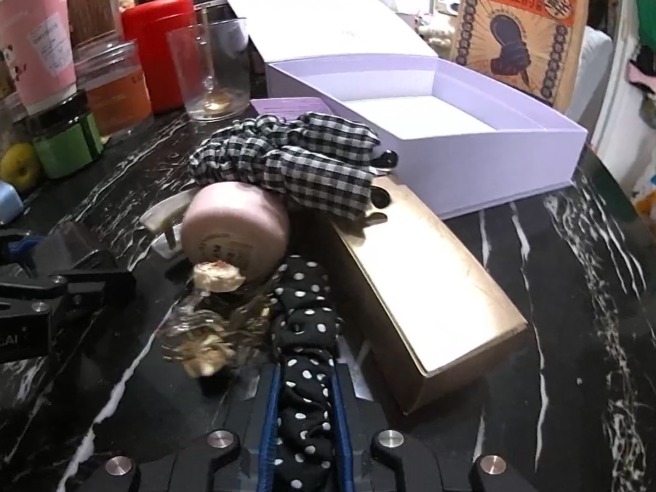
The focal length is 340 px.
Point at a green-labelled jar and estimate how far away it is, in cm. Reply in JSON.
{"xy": [68, 140], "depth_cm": 24.8}
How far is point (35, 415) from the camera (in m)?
0.12
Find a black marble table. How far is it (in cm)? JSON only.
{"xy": [587, 321], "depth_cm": 14.0}
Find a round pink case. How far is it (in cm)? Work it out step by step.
Location: (236, 233)
Edge pixels: (186, 212), (287, 246)
Size in pixels = √((287 − 186)² + (246 − 212)²) = 107 px
True size ≈ 4.5 cm
Distance = focal length × true size ÷ size in pixels = 340 × 4.5 ÷ 107 = 14.3 cm
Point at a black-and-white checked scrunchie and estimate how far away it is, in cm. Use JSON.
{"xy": [290, 157], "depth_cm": 12.9}
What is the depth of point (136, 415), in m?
0.12
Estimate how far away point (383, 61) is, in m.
0.32
